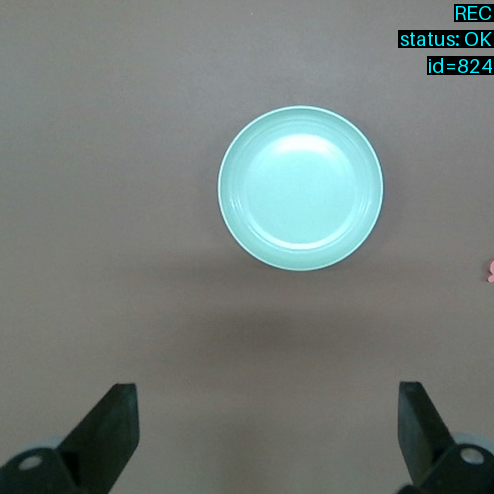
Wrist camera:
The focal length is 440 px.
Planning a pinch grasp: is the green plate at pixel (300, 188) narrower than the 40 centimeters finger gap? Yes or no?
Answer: yes
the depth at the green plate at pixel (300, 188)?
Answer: about 55.1 centimeters
